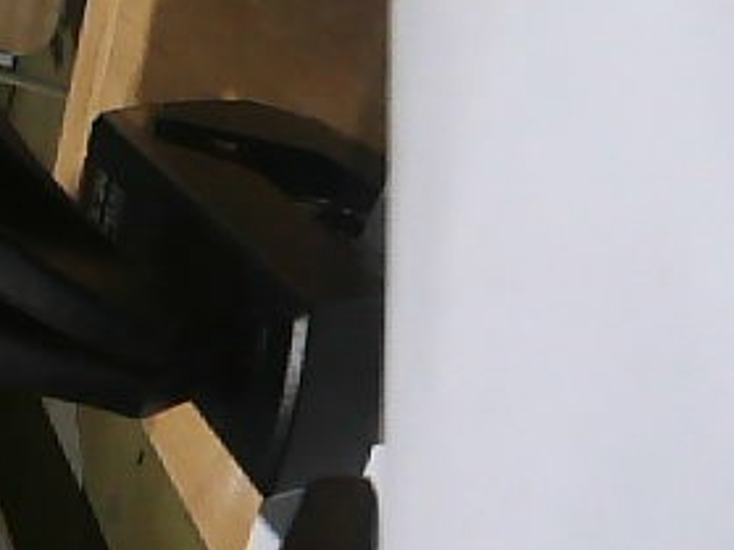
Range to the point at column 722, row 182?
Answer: In camera coordinates, the point at column 722, row 182 has a depth of 8.3cm.
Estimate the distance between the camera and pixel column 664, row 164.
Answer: The distance from the camera to pixel column 664, row 164 comes out to 8.6cm.
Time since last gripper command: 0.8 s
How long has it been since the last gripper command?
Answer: 0.8 s
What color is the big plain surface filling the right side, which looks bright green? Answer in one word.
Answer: White
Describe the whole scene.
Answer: A plain, pale surface fills the right side of the view. To the left, a dark, boxy object sits on or against a light brown, wood-like surface, with other dark shapes in front of it at the left edge. The left side is dim and a little blurry.
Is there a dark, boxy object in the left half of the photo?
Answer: Yes, a dark, boxy object is there.
